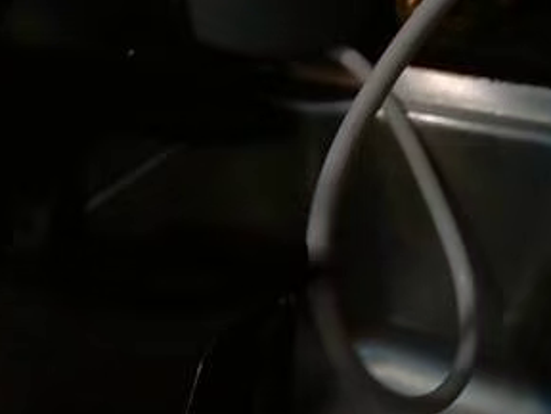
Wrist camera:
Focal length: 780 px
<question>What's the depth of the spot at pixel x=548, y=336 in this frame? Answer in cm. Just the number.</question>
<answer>43.9</answer>
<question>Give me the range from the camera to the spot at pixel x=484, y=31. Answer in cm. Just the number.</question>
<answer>42.9</answer>
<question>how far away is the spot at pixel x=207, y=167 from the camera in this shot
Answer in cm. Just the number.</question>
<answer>43.1</answer>
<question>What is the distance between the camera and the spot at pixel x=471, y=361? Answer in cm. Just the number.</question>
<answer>38.6</answer>
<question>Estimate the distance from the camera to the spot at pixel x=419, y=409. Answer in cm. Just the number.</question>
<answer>36.1</answer>
